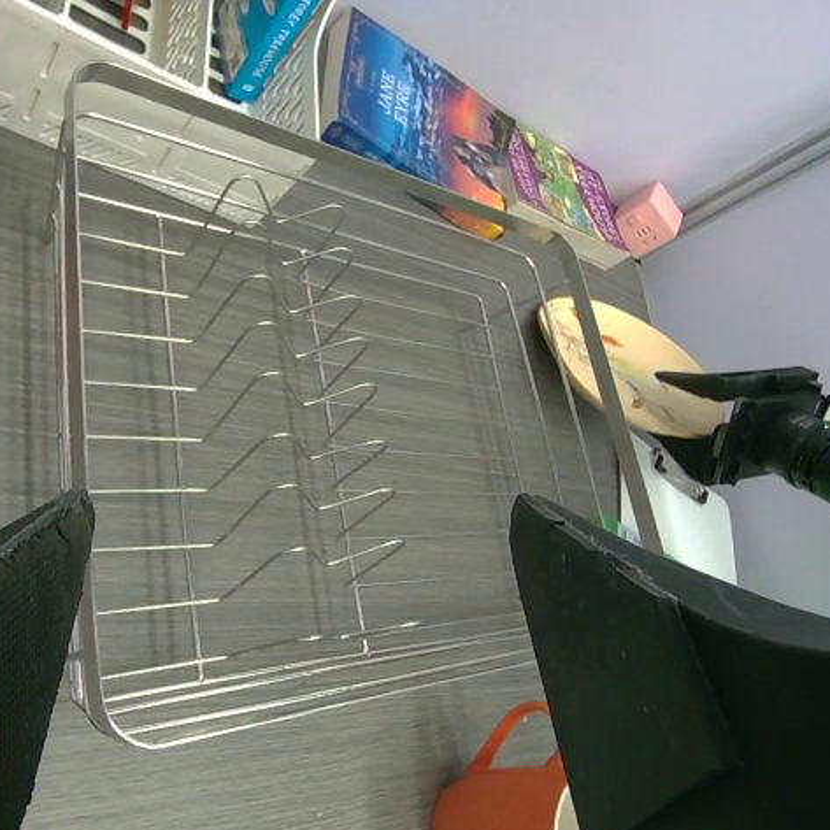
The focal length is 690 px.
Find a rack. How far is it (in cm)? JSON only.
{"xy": [293, 355], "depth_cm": 48.4}
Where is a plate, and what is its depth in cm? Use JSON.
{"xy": [657, 407], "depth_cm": 66.8}
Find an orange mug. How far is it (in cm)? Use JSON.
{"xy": [516, 802], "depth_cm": 37.4}
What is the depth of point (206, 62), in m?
0.399
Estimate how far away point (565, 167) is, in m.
0.792
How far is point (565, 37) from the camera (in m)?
0.665
